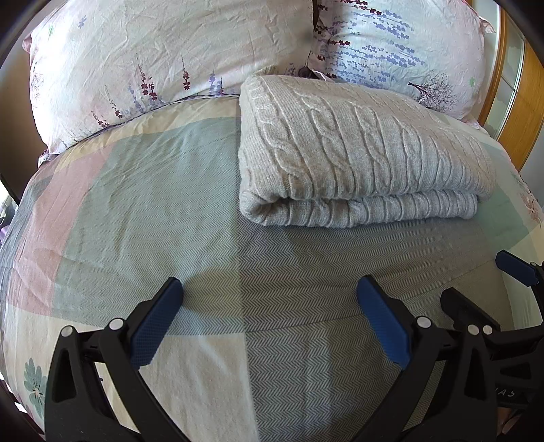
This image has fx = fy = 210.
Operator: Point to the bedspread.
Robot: (136, 210)
